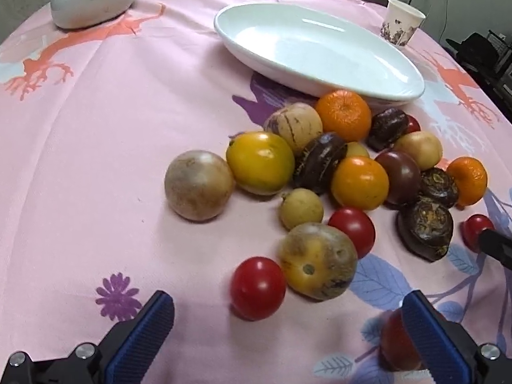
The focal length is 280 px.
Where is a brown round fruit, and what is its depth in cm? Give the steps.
Position in the image: (199, 180)
Opposite edges: (180, 216), (214, 153)
Size in the image = √((214 - 180)² + (216 - 153)²) = 72 px
True size ≈ 3.9 cm
Distance = focal length · true size / size in the image = 280 · 3.9 / 72 = 15.2 cm
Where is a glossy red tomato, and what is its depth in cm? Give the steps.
Position in the image: (258, 281)
Opposite edges: (230, 288), (285, 288)
Size in the image = 285 - 230 = 55 px
True size ≈ 2.6 cm
Distance = focal length · true size / size in the image = 280 · 2.6 / 55 = 13.2 cm
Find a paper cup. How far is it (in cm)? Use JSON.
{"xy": [402, 19], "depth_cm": 36.7}
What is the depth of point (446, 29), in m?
1.046
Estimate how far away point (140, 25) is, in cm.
26.7
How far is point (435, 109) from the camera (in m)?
0.324
